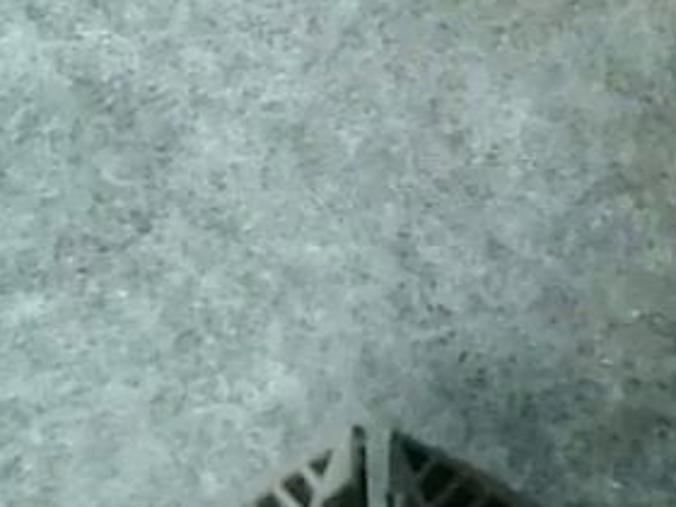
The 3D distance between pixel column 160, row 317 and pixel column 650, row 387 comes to 8 cm.
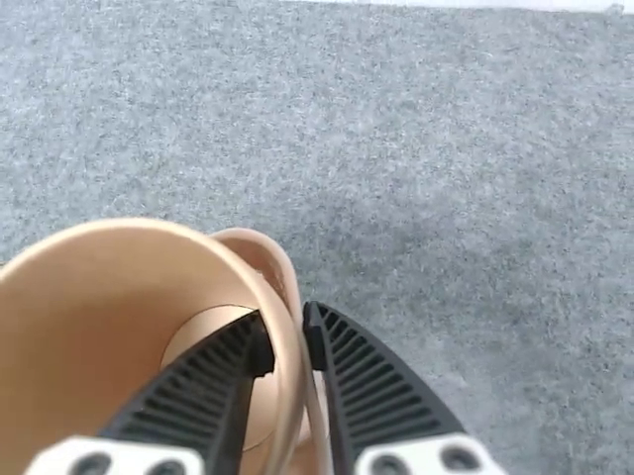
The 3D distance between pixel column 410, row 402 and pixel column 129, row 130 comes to 30 cm.
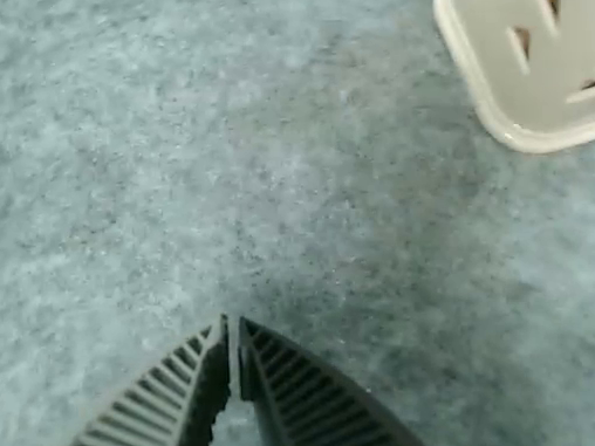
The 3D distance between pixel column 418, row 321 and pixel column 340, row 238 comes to 3 cm.
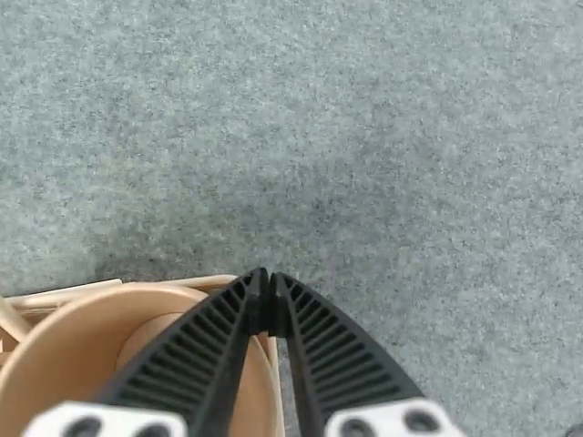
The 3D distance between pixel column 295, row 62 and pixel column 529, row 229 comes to 24 cm.
